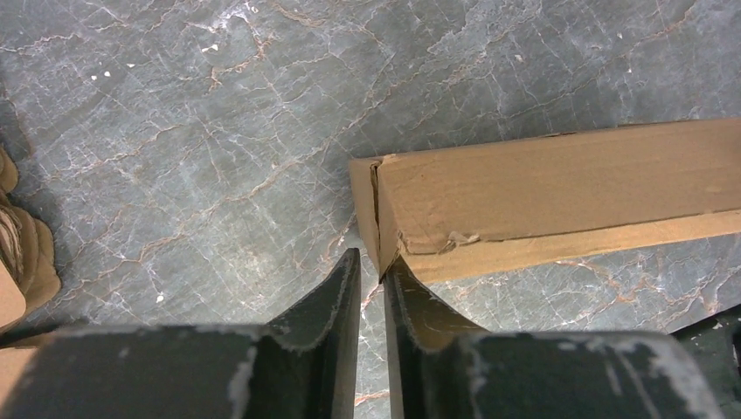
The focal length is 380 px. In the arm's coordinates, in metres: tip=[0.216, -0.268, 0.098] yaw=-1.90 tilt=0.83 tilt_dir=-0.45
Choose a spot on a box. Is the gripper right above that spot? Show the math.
Box: at (480, 209)
Spot straight below the gripper: (354, 231)
Offset right in the picture: about 0.036 m
Offset up in the picture: about 0.020 m
Picture right, in the arm's axes = (cos(yaw), sin(yaw)) = (cos(-1.90), sin(-1.90)) = (-0.323, -0.946)
Picture up, in the arm's axes = (-sin(yaw), cos(yaw)) = (0.946, -0.323)
Move = offset right * picture right + offset up * picture up = 0.036 * (-0.323, -0.946) + 0.020 * (0.946, -0.323) = (0.007, -0.041) m
Target = tip + move = (0.216, -0.268) + (0.007, -0.041) = (0.223, -0.309) m
Distance to move = sqrt(0.007^2 + (-0.041)^2) = 0.042 m
Lined up (within 0.02 m)? 0.042 >= 0.02, so no
